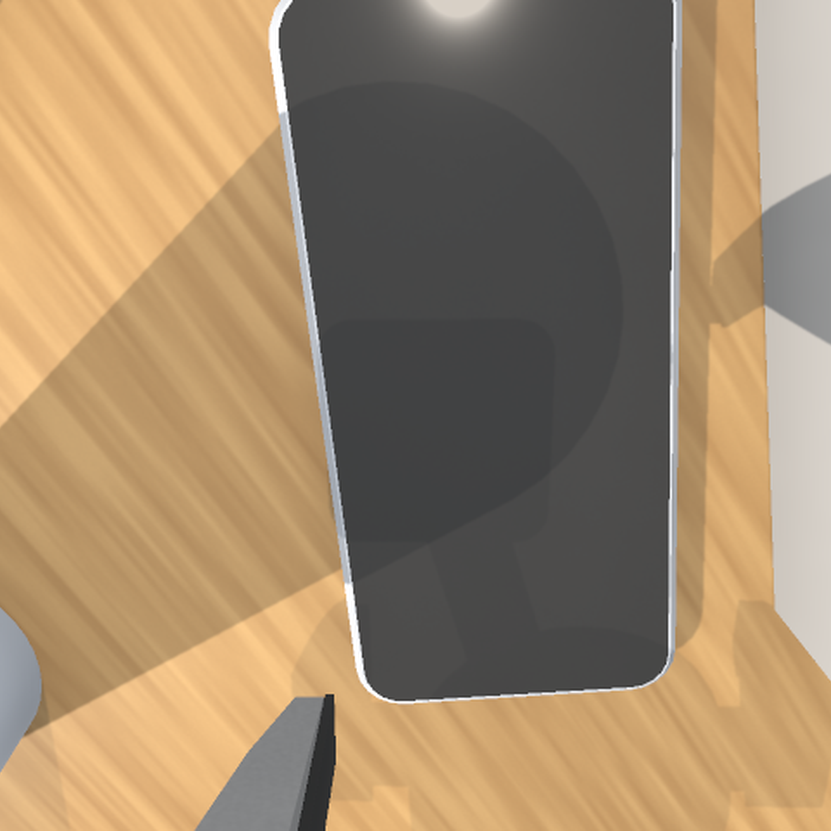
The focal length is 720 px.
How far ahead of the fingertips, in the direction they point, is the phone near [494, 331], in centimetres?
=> The phone near [494, 331]: 5.2 centimetres.
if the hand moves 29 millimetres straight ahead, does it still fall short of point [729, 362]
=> Yes.
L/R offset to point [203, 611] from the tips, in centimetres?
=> Around 7.7 centimetres left.
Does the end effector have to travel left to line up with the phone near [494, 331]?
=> Yes.
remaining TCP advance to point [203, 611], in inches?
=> Around 2.5 inches to go.
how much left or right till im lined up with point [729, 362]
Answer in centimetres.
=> My estimate is 3.5 centimetres right.
